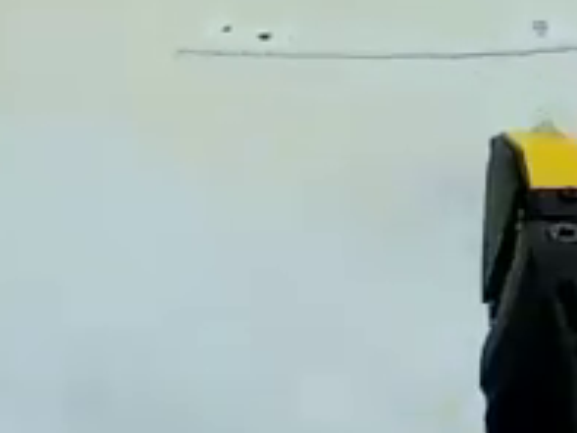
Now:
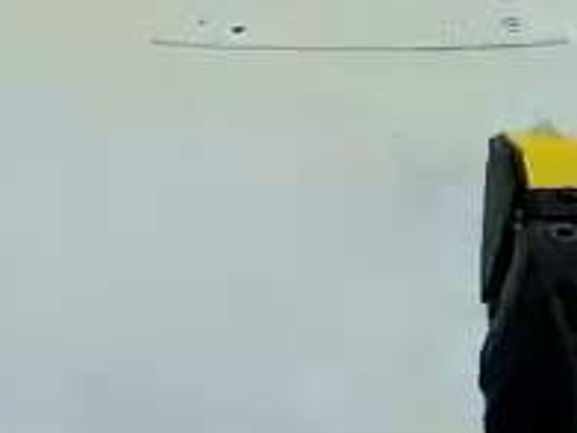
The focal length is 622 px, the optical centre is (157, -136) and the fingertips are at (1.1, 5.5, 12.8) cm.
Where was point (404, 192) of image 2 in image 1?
[431, 204]
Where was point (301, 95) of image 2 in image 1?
[325, 105]
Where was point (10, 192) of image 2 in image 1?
[30, 206]
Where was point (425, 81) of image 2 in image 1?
[448, 89]
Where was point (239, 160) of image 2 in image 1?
[263, 172]
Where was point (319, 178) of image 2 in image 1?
[344, 190]
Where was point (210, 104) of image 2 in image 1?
[233, 114]
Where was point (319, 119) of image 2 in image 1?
[343, 129]
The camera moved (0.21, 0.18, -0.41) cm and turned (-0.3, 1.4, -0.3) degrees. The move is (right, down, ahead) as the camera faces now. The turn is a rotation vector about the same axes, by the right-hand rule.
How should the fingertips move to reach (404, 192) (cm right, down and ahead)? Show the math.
In image 1: (431, 204)
Lens distortion: too large to triangulate
Estimated depth ≈ 22.9 cm
Right of the camera ≈ 10.8 cm
Down from the camera ≈ 14.4 cm
From the fingertips = (right, down, depth) − fingertips = (10.8, 14.4, 22.9) − (1.1, 5.5, 12.8) = (9.7, 8.9, 10.1) cm
Between the fingers? no
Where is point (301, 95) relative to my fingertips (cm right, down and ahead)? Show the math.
In image 1: (325, 105)
Lens distortion: too large to triangulate
Estimated depth ≈ 33.9 cm
Right of the camera ≈ 8.4 cm
Down from the camera ≈ 13.5 cm
From the fingertips = (right, down, depth) − fingertips = (8.4, 13.5, 33.9) − (1.1, 5.5, 12.8) = (7.3, 8.0, 21.1) cm
Between the fingers? no
